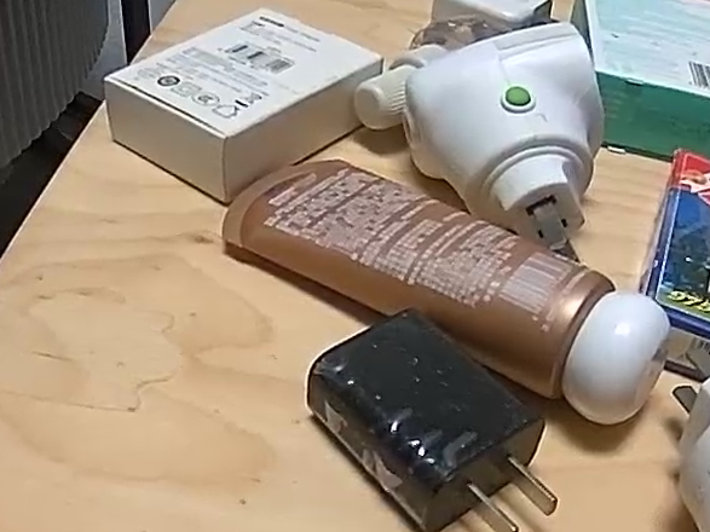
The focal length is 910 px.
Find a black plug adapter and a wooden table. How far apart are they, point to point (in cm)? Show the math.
Black plug adapter: pixel (416, 416), depth ≈ 20.1 cm
Wooden table: pixel (96, 412), depth ≈ 22.4 cm
Offset in the image plane ≈ 7.8 cm
Depth offset = 22.4 - 20.1 = 2.3 cm
Distance = √(offset in the image plane² + depth offset²) = √(7.8² + 2.3²) = 8.1 cm
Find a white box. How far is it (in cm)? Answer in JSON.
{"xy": [240, 108], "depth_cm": 27.4}
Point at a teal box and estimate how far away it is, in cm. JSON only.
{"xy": [669, 59], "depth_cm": 31.0}
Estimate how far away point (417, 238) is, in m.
0.237
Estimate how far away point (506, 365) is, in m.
0.224
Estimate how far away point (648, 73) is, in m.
0.301
